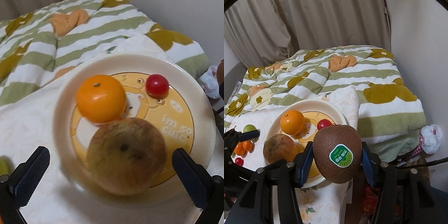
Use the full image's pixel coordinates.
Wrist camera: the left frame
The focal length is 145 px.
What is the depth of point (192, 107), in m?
0.176
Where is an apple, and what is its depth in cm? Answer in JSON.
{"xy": [126, 156], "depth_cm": 10.0}
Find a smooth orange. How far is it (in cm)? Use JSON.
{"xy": [101, 98], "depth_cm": 14.4}
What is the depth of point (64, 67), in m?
0.467
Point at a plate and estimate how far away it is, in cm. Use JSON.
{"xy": [204, 108], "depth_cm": 15.7}
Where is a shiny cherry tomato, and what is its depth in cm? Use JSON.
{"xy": [157, 85], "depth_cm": 17.6}
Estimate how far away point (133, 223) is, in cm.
12.4
